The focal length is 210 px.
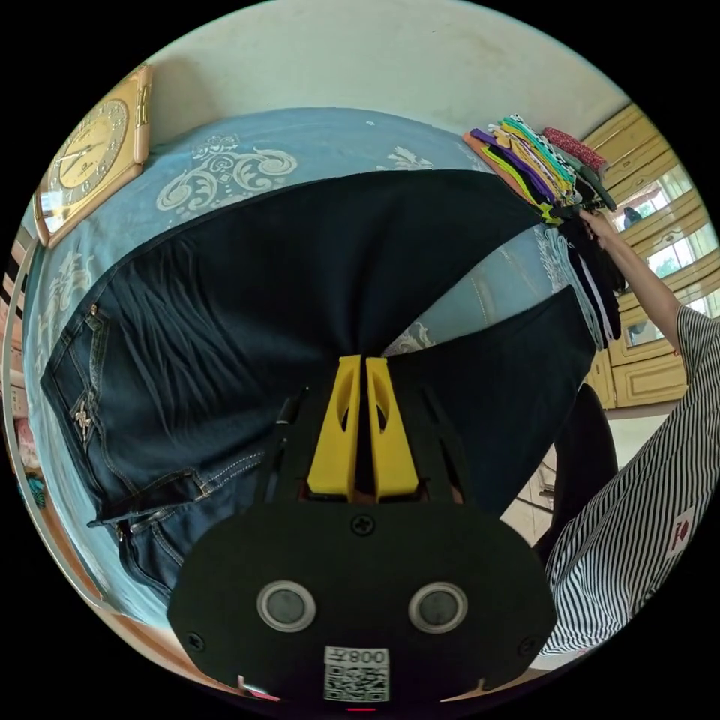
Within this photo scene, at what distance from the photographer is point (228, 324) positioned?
0.23m

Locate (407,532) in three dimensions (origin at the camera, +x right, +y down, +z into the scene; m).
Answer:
(0.012, 0.045, 0.045)

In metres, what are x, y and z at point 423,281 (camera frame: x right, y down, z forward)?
(0.106, -0.146, 0.340)

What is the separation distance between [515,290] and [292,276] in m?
0.51

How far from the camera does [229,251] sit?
24.6 centimetres

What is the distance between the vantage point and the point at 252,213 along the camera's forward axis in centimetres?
26.3

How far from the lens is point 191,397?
0.20m

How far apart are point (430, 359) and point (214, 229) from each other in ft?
1.32

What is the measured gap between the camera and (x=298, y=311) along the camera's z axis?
0.27 meters

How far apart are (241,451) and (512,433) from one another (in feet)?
1.47

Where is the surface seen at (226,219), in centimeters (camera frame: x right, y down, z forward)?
(-21.9, -23.6, 24.8)

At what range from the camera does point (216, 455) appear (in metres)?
0.19

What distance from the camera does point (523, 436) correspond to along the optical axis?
1.117 feet

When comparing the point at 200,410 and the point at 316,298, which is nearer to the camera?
the point at 200,410

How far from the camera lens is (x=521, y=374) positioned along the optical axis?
36.8 cm

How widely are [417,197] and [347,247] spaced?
247mm

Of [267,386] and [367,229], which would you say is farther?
[367,229]

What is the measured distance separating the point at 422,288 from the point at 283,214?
0.872 ft

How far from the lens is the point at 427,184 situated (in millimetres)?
391

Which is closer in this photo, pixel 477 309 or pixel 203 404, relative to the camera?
pixel 203 404

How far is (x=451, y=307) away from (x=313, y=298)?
0.24 m
